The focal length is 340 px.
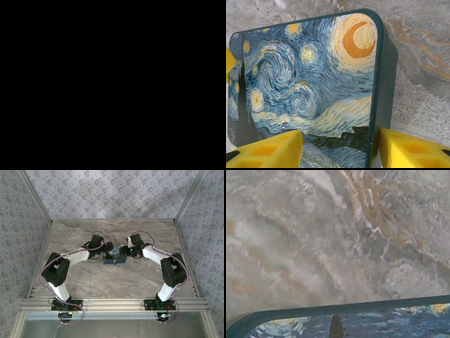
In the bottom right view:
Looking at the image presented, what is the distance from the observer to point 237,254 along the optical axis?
0.162 metres

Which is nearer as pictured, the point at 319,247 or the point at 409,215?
the point at 319,247

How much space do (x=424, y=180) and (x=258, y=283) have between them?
0.128 meters

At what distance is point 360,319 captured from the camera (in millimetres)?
99

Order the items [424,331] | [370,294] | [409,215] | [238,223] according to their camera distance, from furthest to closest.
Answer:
[409,215] > [370,294] > [238,223] > [424,331]

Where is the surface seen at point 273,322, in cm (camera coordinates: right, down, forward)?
(-1.6, 1.8, 8.8)

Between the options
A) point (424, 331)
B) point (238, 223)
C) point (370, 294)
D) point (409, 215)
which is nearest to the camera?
point (424, 331)

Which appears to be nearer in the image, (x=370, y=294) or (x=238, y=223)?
(x=238, y=223)

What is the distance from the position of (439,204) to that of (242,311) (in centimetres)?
14.4

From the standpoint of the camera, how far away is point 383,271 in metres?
0.198

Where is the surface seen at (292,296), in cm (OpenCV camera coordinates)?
(-2.2, 2.1, 17.0)

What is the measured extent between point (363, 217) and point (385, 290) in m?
0.043

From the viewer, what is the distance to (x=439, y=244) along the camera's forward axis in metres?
0.221

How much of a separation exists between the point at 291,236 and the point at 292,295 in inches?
1.18

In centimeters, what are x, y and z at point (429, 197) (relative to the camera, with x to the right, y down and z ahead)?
(6.0, -3.7, 22.4)

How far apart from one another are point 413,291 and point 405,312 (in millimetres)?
101

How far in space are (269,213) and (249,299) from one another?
43 millimetres

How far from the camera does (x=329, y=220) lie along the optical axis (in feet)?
0.615

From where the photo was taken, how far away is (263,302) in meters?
0.163

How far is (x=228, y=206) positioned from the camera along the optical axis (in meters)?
0.164

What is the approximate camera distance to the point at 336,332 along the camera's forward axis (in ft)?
0.310

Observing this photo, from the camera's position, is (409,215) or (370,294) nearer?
(370,294)

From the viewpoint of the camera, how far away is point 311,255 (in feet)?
0.587
